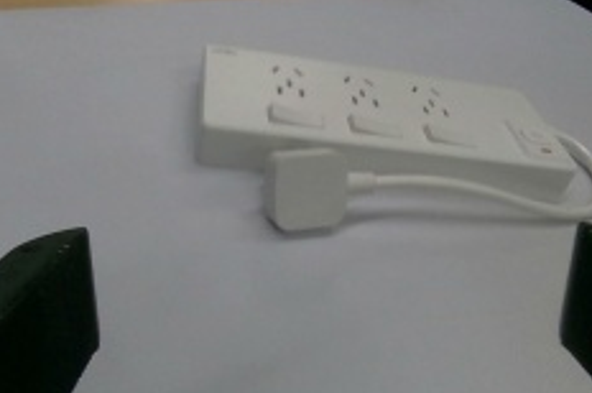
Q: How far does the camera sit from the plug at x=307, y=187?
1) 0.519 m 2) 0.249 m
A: 2
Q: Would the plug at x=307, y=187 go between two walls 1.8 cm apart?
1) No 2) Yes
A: 1
